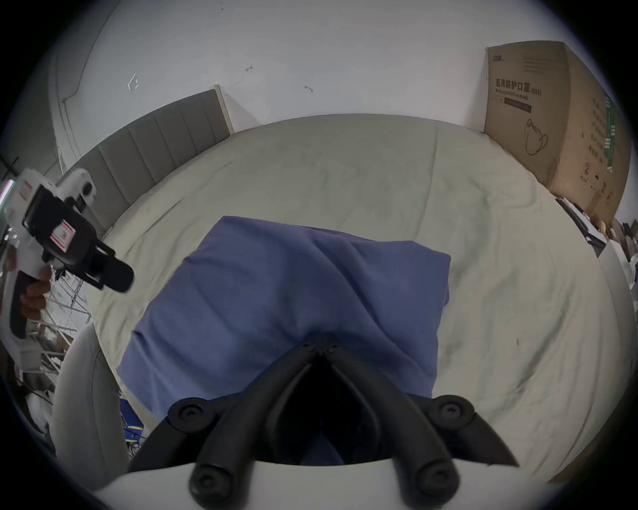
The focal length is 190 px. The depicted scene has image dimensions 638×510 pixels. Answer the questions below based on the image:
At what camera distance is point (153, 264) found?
0.225 m

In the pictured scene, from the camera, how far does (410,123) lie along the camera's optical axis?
56.5cm

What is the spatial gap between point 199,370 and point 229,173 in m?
0.434

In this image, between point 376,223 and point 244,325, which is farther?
point 376,223

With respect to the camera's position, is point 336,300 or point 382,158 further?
point 382,158

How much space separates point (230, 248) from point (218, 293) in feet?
0.131

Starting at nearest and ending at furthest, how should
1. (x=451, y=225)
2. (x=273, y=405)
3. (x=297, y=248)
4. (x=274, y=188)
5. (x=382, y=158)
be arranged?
(x=273, y=405) → (x=297, y=248) → (x=451, y=225) → (x=274, y=188) → (x=382, y=158)

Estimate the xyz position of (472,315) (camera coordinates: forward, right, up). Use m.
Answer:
(0.119, 0.129, -0.051)

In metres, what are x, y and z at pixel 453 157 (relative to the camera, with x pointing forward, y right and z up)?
(0.320, 0.305, 0.222)

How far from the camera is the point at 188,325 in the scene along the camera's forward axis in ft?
0.377

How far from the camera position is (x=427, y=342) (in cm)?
10.1

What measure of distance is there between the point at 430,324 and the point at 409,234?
10.8cm

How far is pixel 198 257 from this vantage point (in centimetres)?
14.9

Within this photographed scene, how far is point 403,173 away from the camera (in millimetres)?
277

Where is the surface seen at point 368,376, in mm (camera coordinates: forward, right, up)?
(63, 19, -48)

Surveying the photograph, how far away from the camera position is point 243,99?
0.858 m

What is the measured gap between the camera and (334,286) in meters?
0.122

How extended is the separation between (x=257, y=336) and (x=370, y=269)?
3.46 inches

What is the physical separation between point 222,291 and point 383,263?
0.121 meters

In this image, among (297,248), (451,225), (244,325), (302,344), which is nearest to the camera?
(302,344)

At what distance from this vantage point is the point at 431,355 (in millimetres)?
97

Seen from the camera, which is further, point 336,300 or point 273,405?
point 336,300

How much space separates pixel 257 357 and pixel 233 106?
4.621ft
